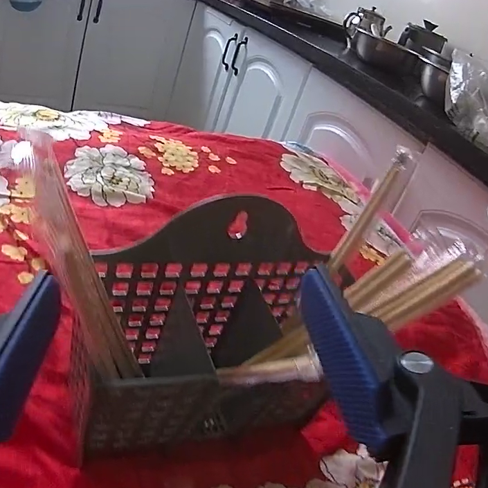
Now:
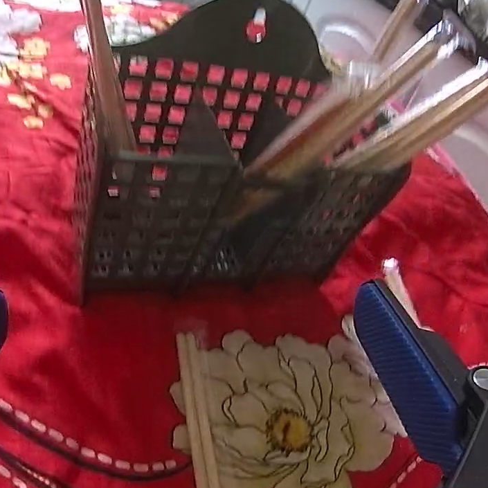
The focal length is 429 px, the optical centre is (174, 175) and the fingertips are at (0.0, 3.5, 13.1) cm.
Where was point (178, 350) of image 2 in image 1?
out of view
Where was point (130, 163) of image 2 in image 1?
[119, 389]
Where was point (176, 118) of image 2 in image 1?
[162, 307]
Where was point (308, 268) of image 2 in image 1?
[290, 418]
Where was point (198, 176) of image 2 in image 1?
[180, 389]
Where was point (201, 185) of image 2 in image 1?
[184, 393]
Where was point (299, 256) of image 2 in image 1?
[280, 415]
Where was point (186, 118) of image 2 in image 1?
[171, 309]
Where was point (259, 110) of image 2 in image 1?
[241, 291]
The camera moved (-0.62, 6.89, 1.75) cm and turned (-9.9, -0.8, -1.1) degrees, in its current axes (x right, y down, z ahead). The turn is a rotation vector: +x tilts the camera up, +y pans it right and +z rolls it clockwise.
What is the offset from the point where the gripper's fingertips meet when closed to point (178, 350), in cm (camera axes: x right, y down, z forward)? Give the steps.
In image 1: out of view, so can't triangulate
Depth by eye ≈ 21.6 cm
Right of the camera ≈ 0.2 cm
Down from the camera ≈ 9.4 cm
From the fingertips = (right, down, depth) − fingertips = (0.2, 9.4, 21.6) − (0.0, 3.5, 13.1) = (0.2, 5.9, 8.5) cm
If I closed now, would that point be between the fingertips? no
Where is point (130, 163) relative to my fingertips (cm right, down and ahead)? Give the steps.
In image 1: (119, 389)
Lens distortion: too large to triangulate
Depth by eye ≈ 17.1 cm
Right of the camera = (x − centre x) × depth ÷ focal length = (130 − 174) × 17.1 ÷ 429 = -1.8 cm
Down from the camera = (y − centre y) × depth ÷ focal length = (163 − 175) × 17.1 ÷ 429 = -0.5 cm
From the fingertips = (right, down, depth) − fingertips = (-1.8, -0.5, 17.1) − (0.0, 3.5, 13.1) = (-1.8, -4.0, 4.0) cm
If I closed now, would that point be between the fingertips? no
